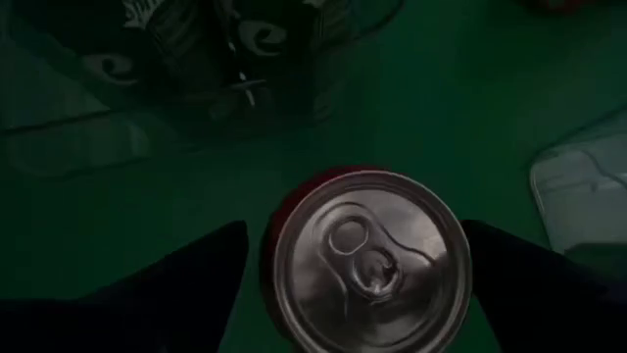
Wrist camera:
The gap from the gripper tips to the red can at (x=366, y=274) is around 2.6cm.
